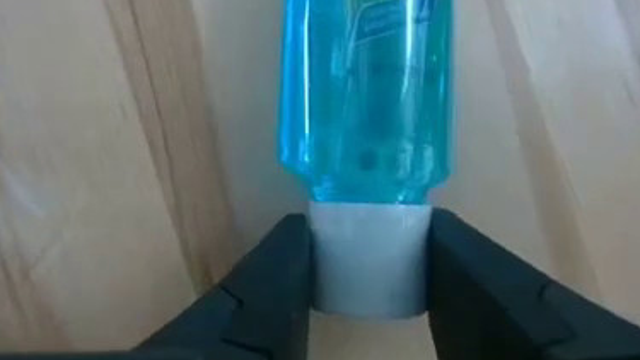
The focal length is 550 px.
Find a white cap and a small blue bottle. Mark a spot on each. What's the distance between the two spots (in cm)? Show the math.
White cap: at (369, 234), depth ≈ 8.7 cm
Small blue bottle: at (369, 12), depth ≈ 8.7 cm
Difference across the image ≈ 3.5 cm
Depth difference = 8.7 − 8.7 = 0.0 cm
Straight-line distance = √(difference across the image² + depth difference²) = √(3.5² + 0.0²) = 3.5 cm
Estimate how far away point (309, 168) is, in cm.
9.0
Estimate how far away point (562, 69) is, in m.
0.115
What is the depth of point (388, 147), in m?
0.088
